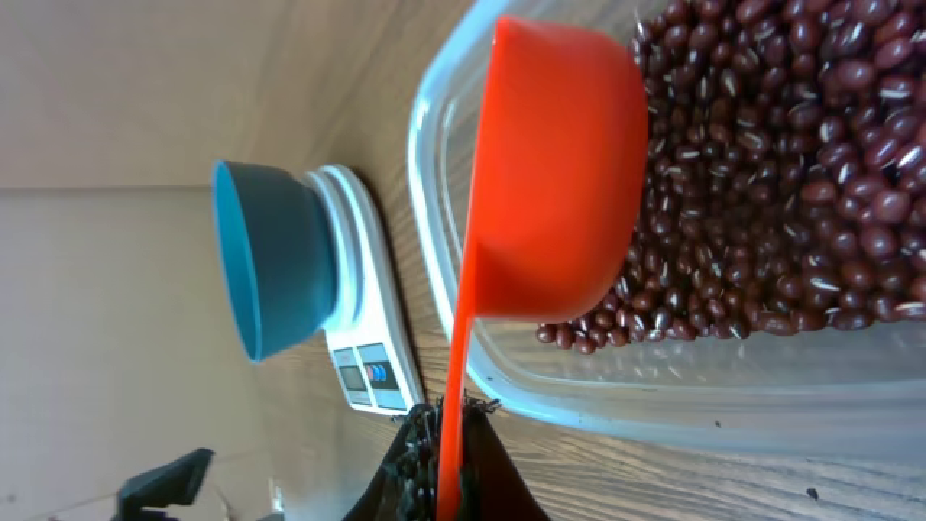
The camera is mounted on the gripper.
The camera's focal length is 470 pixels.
* **the scale seen at [365, 327] left/right of gripper:** left
* **jaw alignment to the orange scoop seen at [565, 193] (metres; count right and up as positive):** [0.021, 0.044]
* **the scale seen at [365, 327] approach depth from fingertips (metres):** 0.248
